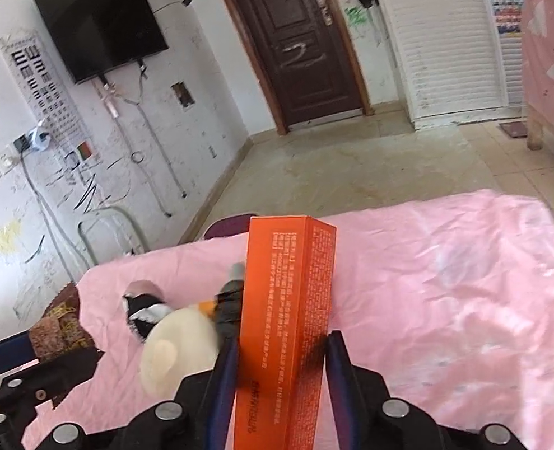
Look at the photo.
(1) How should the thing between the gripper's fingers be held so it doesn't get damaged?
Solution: Gently by its sides, without crushing it
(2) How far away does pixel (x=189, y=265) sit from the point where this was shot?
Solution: 0.379 metres.
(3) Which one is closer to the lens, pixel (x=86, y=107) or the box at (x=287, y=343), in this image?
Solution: The box at (x=287, y=343).
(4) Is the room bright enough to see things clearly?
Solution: Yes, it's evenly lit, though the picture is a bit soft
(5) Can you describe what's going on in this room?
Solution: A gripper with dark fingers is at an upright orange box with printed text, in front of a surface covered in shiny pink material. A rounded off-white object and some dark items lie behind the box. Further back are a tiled floor, a dark brown door, and a scribbled-on white wall with a black screen mounted on it.
